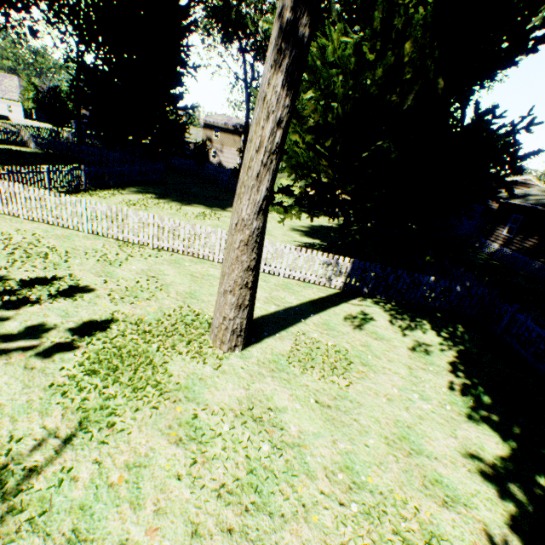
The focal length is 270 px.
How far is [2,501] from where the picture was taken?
305cm

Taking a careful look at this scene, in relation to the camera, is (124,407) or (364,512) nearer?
(364,512)

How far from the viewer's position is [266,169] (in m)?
4.61

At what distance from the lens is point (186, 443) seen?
4.03 m

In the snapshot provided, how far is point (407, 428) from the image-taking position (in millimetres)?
5074

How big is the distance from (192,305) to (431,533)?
20.5 feet

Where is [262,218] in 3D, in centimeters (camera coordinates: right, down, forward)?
(-18, -99, 500)

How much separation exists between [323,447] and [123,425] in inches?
123

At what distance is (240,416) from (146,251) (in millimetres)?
7439

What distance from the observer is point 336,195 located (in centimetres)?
946

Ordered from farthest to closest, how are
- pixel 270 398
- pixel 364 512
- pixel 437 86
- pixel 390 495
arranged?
1. pixel 437 86
2. pixel 270 398
3. pixel 390 495
4. pixel 364 512

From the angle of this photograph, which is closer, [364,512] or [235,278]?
[364,512]

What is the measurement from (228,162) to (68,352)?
50434 mm

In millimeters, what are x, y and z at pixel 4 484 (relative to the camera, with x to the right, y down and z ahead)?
(-3108, 2456, 3162)

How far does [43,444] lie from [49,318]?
3.05 meters

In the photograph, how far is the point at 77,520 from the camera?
3.03 meters

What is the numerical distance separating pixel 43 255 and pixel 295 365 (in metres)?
8.10

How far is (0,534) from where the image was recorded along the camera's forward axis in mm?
2820

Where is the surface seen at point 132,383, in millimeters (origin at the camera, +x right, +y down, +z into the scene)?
(-2420, 1920, 4707)

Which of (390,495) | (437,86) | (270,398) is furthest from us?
(437,86)

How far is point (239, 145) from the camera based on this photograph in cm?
4906

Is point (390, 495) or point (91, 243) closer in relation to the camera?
point (390, 495)

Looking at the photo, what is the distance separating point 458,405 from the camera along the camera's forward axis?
5902 mm
